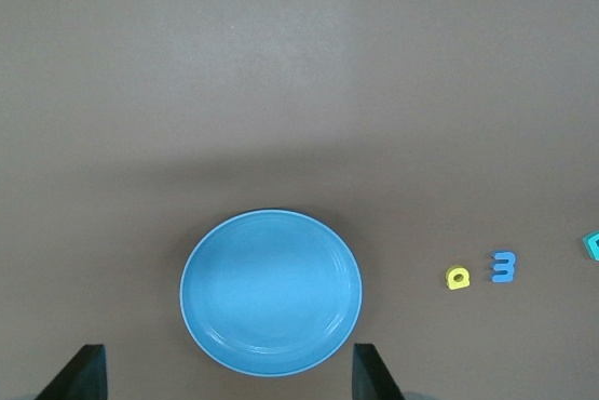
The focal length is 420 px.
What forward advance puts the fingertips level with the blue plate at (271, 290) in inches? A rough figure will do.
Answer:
~12 inches
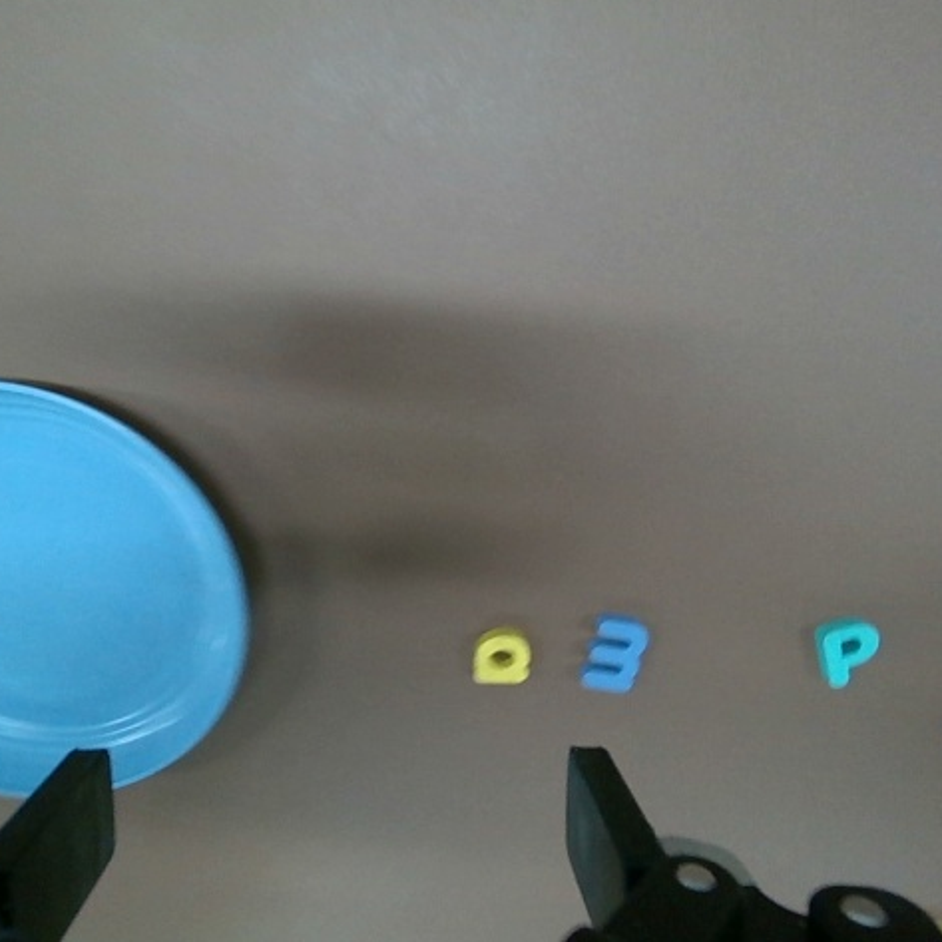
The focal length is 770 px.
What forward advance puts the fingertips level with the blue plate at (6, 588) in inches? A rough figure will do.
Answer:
~7 inches
